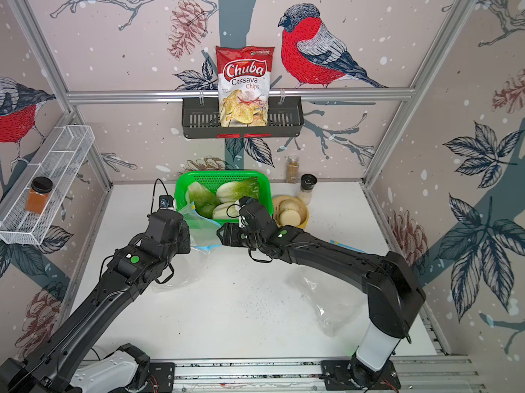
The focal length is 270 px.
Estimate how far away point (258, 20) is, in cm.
81.8
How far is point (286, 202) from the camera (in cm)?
109.0
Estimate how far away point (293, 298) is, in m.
0.90
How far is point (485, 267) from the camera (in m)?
0.73
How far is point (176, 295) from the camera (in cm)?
88.6
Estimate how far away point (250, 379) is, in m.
0.75
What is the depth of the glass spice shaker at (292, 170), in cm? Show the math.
Edge pixels: (292, 156), (292, 184)
Real size ≈ 12.2 cm
Apparent size = 184 - 156 = 28 px
Depth = focal length * real size / apparent size = 270 * 12.2 / 28 = 117.6 cm
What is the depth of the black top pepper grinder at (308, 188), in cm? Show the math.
Edge pixels: (306, 204), (309, 173)
Real size ≈ 12.6 cm
Apparent size = sqrt((309 - 306)^2 + (204 - 173)^2) = 31 px
Depth = focal length * real size / apparent size = 270 * 12.6 / 31 = 109.7 cm
